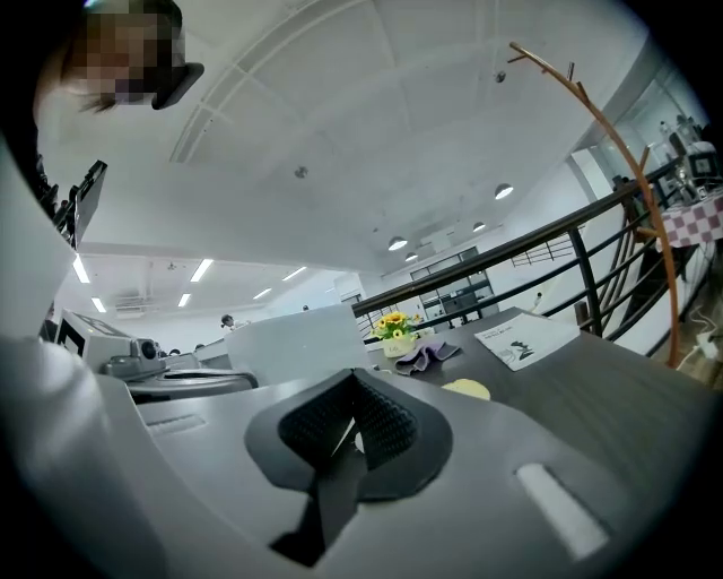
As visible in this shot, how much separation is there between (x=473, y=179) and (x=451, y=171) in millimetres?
1051

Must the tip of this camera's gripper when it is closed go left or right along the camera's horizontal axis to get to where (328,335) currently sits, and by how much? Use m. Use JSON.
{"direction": "left", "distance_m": 0.051}

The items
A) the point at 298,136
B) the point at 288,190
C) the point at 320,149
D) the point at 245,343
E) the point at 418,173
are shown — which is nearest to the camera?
the point at 245,343

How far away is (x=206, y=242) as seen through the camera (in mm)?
1637

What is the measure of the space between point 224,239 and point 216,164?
1.214 meters

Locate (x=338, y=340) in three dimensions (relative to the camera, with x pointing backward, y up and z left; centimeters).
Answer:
(-35.2, -11.4, 4.0)

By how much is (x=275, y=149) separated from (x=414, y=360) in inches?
120.94

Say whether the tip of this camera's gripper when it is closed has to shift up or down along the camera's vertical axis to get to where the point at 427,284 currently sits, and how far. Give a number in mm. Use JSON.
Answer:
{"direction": "up", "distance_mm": 66}

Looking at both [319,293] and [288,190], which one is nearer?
[288,190]

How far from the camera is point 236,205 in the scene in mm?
2057

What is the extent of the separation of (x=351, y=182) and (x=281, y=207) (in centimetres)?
151.0

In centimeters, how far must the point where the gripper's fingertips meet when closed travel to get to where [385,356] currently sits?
62.6

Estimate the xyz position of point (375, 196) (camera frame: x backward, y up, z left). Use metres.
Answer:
(-3.817, 2.180, -0.441)

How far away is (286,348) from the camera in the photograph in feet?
0.775

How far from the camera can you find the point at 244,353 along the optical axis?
0.211 metres

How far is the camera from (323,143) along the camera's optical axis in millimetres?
2219

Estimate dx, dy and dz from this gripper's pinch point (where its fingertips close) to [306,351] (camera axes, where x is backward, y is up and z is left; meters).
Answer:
(-0.161, -0.053, 0.077)

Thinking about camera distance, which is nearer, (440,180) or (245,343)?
(245,343)

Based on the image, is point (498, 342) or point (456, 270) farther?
point (456, 270)

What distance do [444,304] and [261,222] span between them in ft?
22.402

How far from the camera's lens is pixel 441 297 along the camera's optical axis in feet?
21.691

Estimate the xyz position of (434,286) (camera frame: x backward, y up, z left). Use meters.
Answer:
(-0.821, 0.001, -0.389)

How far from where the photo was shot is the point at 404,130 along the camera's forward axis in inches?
92.37

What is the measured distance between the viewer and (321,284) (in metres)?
5.890

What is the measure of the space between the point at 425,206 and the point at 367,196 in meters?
2.113

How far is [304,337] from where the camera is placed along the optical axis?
27.5 cm

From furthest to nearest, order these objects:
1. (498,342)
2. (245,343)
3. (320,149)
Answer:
(320,149) > (498,342) > (245,343)
